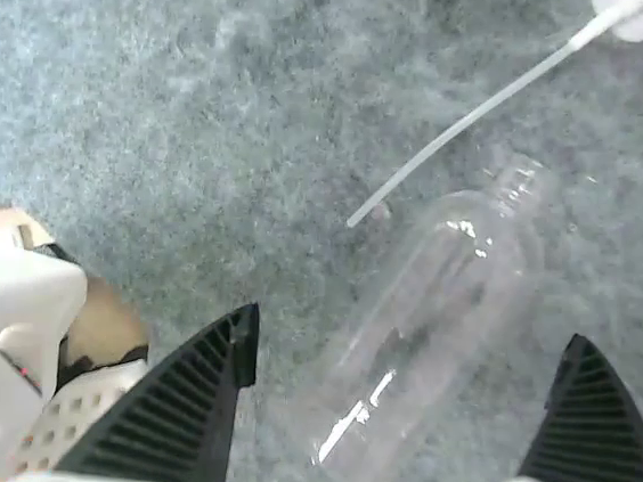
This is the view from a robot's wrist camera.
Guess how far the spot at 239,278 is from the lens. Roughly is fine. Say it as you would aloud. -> one hundred ninety-three millimetres
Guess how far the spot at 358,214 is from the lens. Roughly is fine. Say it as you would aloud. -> one hundred eighty-five millimetres
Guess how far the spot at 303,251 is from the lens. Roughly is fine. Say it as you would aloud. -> one hundred ninety millimetres
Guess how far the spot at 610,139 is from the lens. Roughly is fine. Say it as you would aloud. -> one hundred seventy-five millimetres
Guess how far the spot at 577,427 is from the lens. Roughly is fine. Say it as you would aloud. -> ninety-two millimetres
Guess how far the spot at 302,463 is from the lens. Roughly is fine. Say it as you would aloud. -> one hundred ninety-eight millimetres
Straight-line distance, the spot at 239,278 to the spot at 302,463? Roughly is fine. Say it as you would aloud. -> seventy-five millimetres
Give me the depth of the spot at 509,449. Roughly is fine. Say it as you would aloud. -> one hundred eighty-nine millimetres
